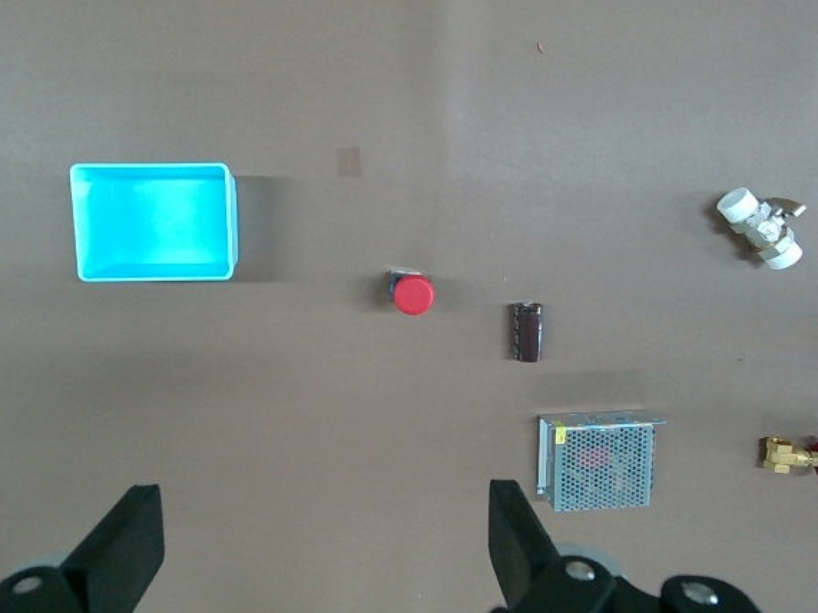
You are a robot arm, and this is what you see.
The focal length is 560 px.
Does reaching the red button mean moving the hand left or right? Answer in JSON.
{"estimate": "right"}

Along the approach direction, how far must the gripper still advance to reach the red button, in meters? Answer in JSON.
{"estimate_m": 0.370}

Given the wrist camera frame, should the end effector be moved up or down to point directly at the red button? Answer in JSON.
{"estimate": "up"}

